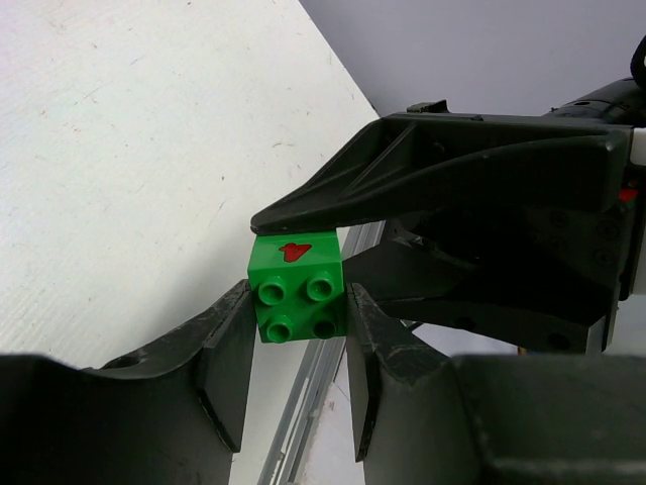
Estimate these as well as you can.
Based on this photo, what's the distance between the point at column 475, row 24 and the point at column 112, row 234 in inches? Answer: 21.8 inches
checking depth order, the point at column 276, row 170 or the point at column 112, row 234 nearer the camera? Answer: The point at column 112, row 234
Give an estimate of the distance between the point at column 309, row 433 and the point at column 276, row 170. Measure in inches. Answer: 10.6 inches
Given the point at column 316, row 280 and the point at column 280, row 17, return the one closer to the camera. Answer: The point at column 316, row 280
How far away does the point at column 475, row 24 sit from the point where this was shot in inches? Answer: 21.9 inches
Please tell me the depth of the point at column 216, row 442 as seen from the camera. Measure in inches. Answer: 3.5 inches
